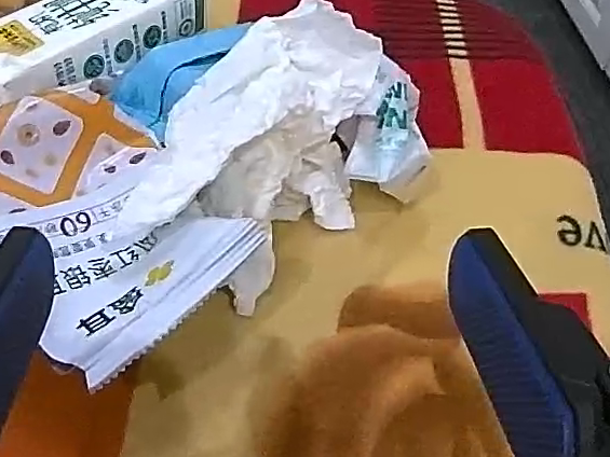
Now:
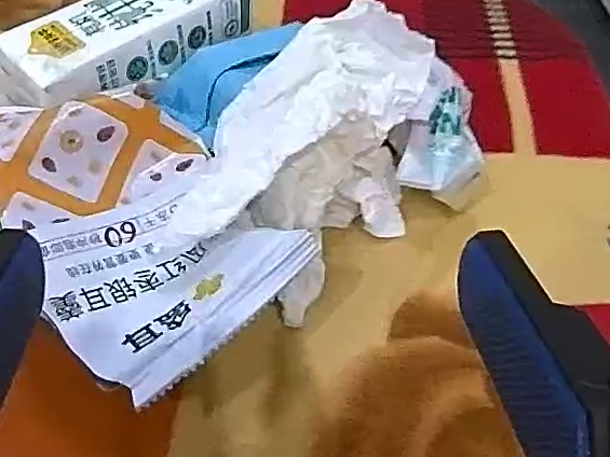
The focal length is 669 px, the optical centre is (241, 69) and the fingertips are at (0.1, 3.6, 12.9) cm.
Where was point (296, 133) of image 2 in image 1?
[244, 126]
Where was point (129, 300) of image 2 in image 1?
[83, 286]
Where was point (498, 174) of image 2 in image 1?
[447, 168]
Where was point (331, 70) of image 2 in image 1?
[280, 67]
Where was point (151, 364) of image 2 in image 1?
[104, 348]
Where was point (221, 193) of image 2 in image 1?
[171, 184]
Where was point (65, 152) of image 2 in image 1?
[23, 145]
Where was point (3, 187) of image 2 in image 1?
out of view
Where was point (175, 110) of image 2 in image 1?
[129, 106]
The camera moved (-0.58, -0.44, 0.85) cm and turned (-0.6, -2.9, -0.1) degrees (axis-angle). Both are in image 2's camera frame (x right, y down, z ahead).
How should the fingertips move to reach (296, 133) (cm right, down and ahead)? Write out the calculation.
Match in image 1: (244, 126)
Lens distortion: small
Corrected for the turn = (244, 126) rotated by (0.6, 2.9, 0.1) degrees = (278, 119)
Disparity in x = 278 - 296 = -18 px
Pixels from centre = 278 - 241 = 37 px
Depth = (focal length · move right - pixels from centre · move ahead) / disparity = (669 · (-0.58) - 37 · 0.85) / (-18) = (-388.02 - 31.45) / (-18) = -419.47 / (-18) = 23.3 cm
Right of the camera = (x - centre x) · depth / focal length = (296 - 241) · 23.3 / 669 = 1.9 cm
Down from the camera = (y - centre y) · depth / focal length = (133 - 69) · 23.3 / 669 = 2.2 cm
Offset = (right, down, depth) - fingertips = (1.9, 2.2, 23.3) - (0.1, 3.6, 12.9) = (1.8, -1.4, 10.4) cm
Between the fingers? no
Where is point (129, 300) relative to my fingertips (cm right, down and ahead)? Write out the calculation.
Match in image 1: (83, 286)
Lens distortion: significant, but it mostly cancels in the depth
Corrected for the turn = (83, 286) rotated by (0.6, 2.9, 0.1) degrees = (118, 276)
Disparity in y = 276 - 300 = -24 px
Pixels from centre = 276 - 69 = 207 px
Depth = (focal length · move down - pixels from centre · move ahead) / disparity = (669 · (-0.44) - 207 · 0.85) / (-24) = (-294.36 - 175.95) / (-24) = -470.31 / (-24) = 19.6 cm
Right of the camera ≈ -3.5 cm
Down from the camera ≈ 7.1 cm
Offset = (right, down, depth) - fingertips = (-3.5, 7.1, 19.6) - (0.1, 3.6, 12.9) = (-3.6, 3.5, 6.7) cm
Between the fingers? no
